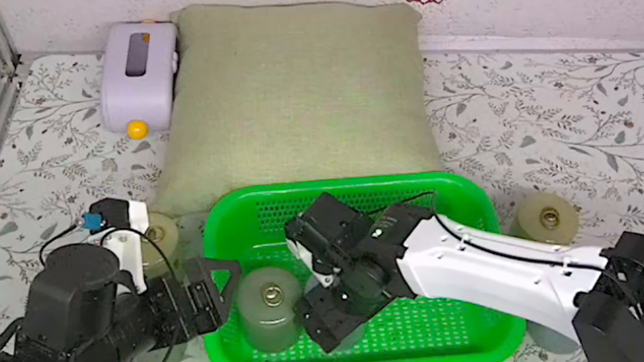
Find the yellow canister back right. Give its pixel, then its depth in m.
(547, 217), 0.922 m
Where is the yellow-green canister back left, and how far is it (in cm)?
(162, 235), 90.6 cm
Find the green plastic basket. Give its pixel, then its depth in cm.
(244, 222), 93.8 cm
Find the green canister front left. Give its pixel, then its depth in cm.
(268, 299), 84.8 cm
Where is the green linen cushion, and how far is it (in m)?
(300, 90), 1.039 m
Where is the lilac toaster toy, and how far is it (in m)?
(140, 60), 1.098 m
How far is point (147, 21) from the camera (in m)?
1.207
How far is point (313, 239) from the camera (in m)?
0.745
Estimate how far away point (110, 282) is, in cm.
55.6
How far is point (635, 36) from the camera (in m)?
1.267
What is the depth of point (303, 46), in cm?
106.3
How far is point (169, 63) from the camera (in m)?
1.111
